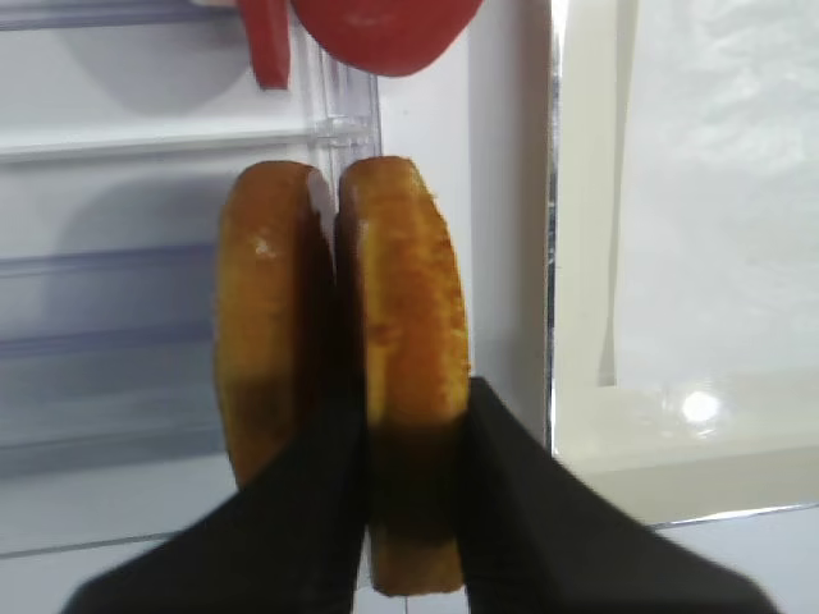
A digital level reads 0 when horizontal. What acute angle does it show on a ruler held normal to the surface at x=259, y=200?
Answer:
18°.
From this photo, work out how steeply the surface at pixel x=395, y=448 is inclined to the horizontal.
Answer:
12°.
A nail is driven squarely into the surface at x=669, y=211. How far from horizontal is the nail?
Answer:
89°.
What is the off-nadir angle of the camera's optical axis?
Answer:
21°.
